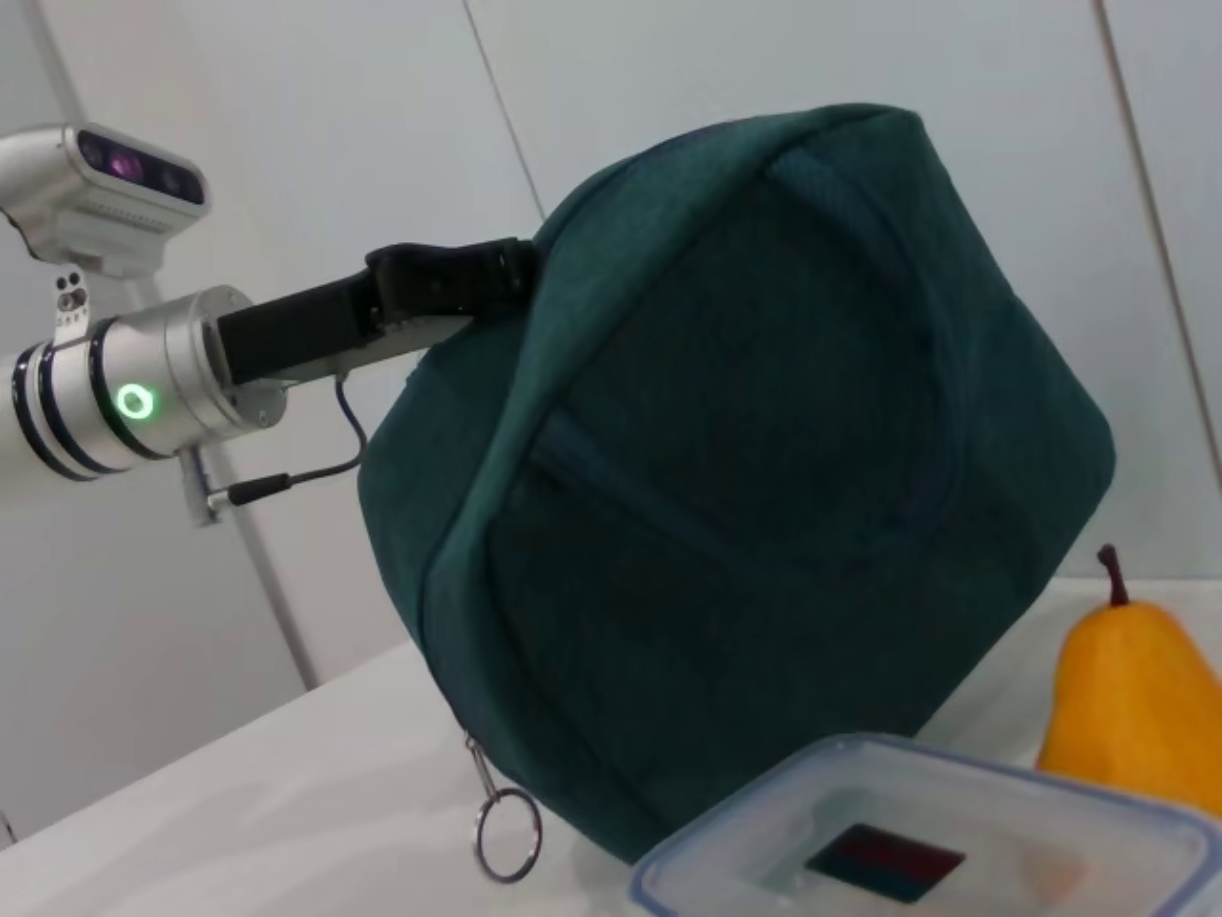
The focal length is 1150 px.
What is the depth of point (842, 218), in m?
0.319
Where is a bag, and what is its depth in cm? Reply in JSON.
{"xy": [764, 497], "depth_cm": 34.0}
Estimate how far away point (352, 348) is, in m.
0.387
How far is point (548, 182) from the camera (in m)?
0.694
